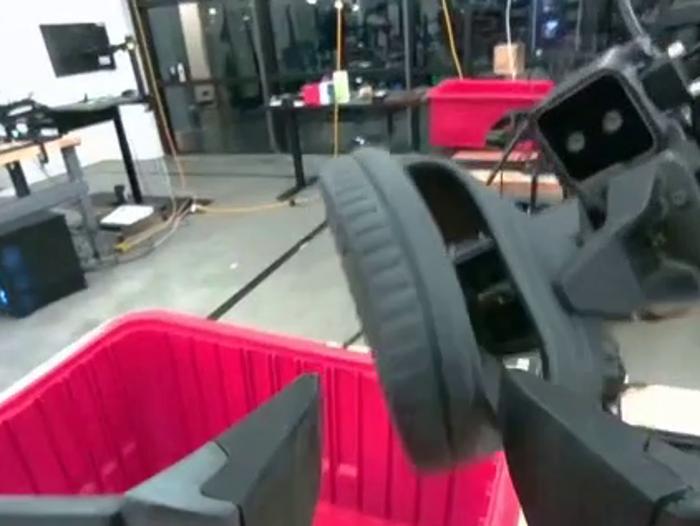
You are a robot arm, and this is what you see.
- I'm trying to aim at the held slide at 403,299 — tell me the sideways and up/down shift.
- 1mm to the left / 10mm up
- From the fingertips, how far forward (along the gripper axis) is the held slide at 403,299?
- about 30mm
